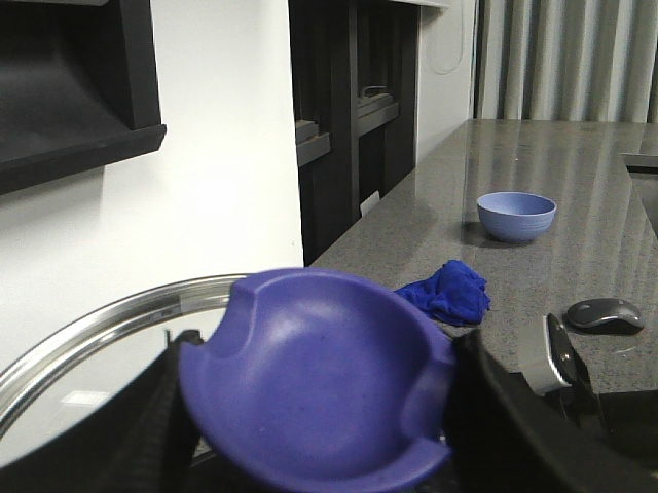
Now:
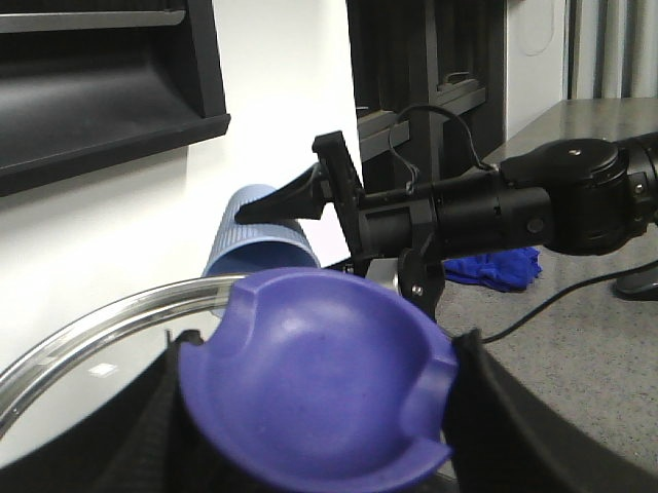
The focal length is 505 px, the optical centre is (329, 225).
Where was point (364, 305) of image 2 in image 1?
moved
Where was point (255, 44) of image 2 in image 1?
[190, 41]
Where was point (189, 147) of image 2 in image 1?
[108, 166]
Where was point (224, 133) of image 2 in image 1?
[157, 148]
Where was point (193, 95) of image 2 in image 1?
[119, 99]
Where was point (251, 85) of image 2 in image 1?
[184, 90]
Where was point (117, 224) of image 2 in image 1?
[7, 269]
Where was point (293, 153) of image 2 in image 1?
[231, 170]
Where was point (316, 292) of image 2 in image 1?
moved
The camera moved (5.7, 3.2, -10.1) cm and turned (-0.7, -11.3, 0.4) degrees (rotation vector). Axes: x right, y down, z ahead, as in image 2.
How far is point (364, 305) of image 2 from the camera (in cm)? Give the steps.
In image 1: it moved, so can't triangulate
Depth ≈ 13.0 cm
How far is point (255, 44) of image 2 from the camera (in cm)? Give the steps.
In image 1: (190, 41)
Lens distortion: small
Without the rotation = (190, 41) rotated by (0.7, 11.3, -0.4) degrees = (291, 41)
Parallax in x = 291 − 255 = 36 px
Pixels from centre = 291 − 329 = -38 px
Depth = (focal length × move right − pixels from centre × move ahead) / parallax = (505 × 5.7 − (-38) × (-10.1)) / 36 = (2878.5 − 383.8) / 36 = 2494.7 / 36 = 69.3 cm
